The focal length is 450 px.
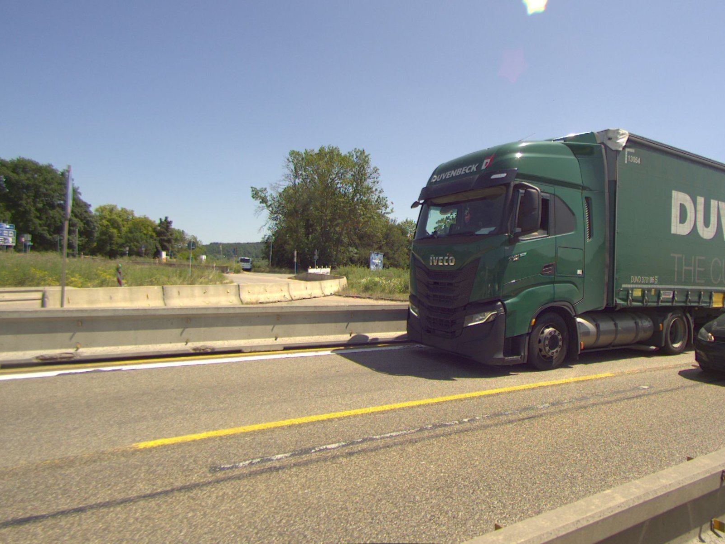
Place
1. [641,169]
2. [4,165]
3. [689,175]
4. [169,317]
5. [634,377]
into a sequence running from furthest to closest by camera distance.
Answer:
[4,165]
[689,175]
[641,169]
[169,317]
[634,377]

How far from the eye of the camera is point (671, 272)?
28.3 ft

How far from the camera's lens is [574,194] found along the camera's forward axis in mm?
7273

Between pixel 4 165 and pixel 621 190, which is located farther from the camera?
pixel 4 165

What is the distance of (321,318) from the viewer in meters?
8.70

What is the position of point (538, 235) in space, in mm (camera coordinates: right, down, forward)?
(2759, -554, 6836)

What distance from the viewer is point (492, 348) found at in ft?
23.3

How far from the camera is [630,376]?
6398 millimetres

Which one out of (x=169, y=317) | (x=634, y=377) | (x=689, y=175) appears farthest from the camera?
(x=689, y=175)

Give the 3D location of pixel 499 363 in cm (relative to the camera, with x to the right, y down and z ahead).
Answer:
(228, 146, 727)

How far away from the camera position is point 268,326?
828cm

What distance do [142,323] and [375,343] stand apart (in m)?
4.12

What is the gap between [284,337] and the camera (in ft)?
27.5

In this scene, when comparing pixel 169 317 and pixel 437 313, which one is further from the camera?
pixel 437 313

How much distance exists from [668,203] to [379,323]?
6.29m

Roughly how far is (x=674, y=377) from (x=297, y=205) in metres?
62.9

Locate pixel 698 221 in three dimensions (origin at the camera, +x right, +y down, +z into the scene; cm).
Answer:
(714, -103, 903)

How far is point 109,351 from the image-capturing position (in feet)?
23.4

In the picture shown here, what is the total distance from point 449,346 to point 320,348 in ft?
8.32

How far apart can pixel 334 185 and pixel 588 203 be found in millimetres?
62566

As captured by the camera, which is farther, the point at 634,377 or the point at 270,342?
the point at 270,342

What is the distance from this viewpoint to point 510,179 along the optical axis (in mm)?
7290

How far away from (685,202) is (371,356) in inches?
284
